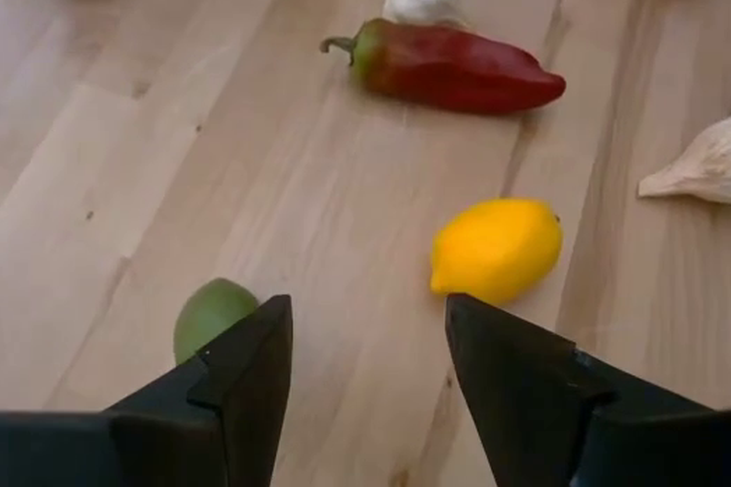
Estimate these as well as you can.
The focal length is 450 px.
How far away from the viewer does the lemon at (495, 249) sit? Close to 21 centimetres.
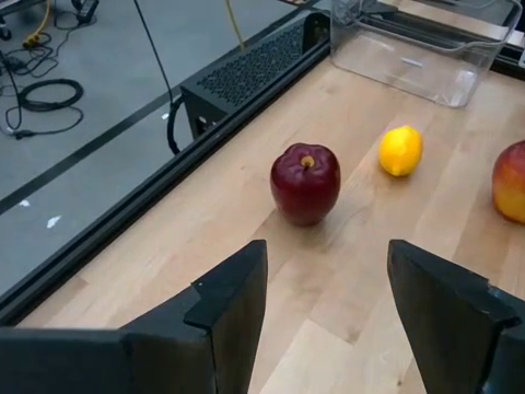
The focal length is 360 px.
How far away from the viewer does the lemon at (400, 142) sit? Close to 41 centimetres.
